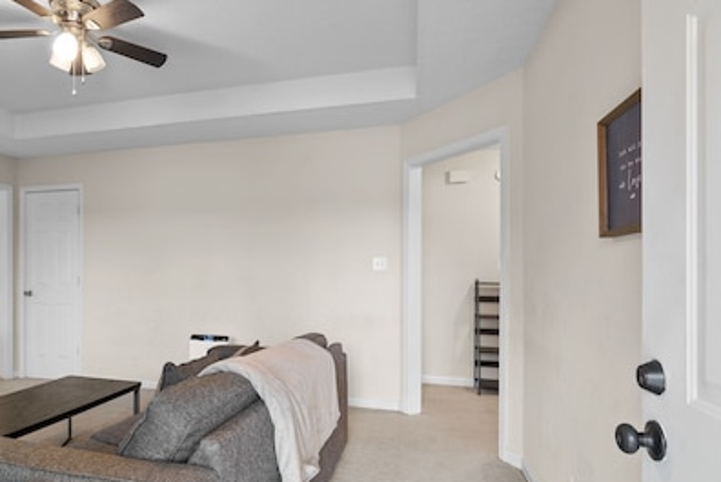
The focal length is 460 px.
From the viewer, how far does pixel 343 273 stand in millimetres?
4139

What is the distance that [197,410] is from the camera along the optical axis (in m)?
1.31

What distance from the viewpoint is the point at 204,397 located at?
136 cm

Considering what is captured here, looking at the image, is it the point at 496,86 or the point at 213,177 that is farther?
the point at 213,177

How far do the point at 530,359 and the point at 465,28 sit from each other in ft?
6.01

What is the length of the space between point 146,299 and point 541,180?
3.64 meters

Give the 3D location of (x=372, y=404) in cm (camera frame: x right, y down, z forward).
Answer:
(6, 143, 400)

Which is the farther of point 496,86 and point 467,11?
point 496,86

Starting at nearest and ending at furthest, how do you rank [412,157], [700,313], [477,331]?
[700,313] < [412,157] < [477,331]

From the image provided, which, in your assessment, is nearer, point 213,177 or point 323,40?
point 323,40

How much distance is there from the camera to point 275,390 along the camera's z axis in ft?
5.52

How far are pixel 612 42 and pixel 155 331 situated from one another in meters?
4.15

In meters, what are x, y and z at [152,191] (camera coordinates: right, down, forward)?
(-2.13, -0.50, 4.35)

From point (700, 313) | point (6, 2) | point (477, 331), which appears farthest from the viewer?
point (477, 331)

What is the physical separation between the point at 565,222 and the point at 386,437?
1965 mm

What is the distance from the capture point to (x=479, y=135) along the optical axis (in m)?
3.30

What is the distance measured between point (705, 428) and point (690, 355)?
113 millimetres

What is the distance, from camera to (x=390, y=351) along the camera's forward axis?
4039mm

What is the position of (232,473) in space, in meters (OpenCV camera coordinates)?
(-0.38, 0.68, 1.26)

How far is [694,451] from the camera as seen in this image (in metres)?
0.82

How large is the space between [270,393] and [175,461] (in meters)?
0.46

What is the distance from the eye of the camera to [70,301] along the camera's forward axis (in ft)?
14.5

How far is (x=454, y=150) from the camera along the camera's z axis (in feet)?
11.7
